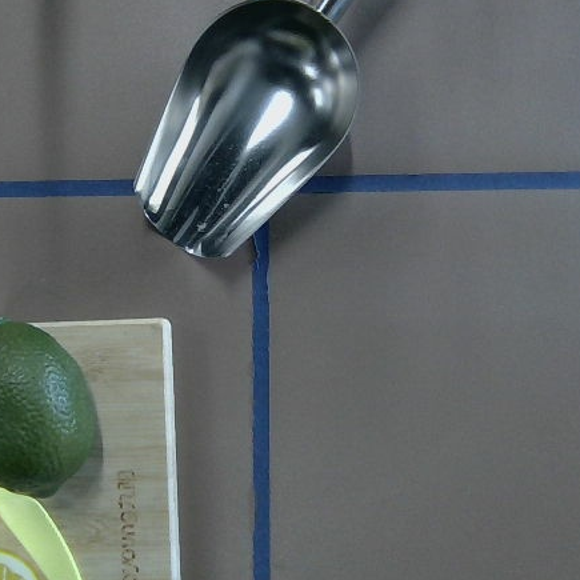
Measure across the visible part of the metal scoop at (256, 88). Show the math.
Physical span ≈ 9.6 cm
Edges: (190, 55), (346, 133)
Span in the image = √((346 − 190)² + (133 − 55)²) = 174 px
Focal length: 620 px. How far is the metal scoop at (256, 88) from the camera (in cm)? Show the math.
Distance = focal length × physical span / span in the image = 620 × 9.6 / 174 = 34.2 cm
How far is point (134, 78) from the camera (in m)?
0.38
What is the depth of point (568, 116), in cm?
35.9
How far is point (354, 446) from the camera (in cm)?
36.2
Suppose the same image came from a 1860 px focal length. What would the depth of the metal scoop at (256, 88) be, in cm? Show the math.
Distance = focal length × physical span / span in the image = 1860 × 9.6 / 174 = 102.6 cm
